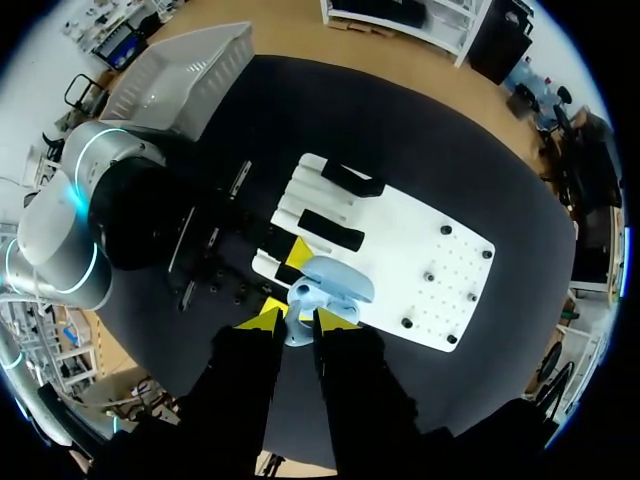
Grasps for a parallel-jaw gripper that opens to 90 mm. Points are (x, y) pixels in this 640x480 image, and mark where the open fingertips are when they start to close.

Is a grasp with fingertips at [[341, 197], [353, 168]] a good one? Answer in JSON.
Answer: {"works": true}

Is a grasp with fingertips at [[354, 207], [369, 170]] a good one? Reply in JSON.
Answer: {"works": true}

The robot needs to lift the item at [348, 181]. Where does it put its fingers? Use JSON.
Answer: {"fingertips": [[344, 199], [358, 168]]}

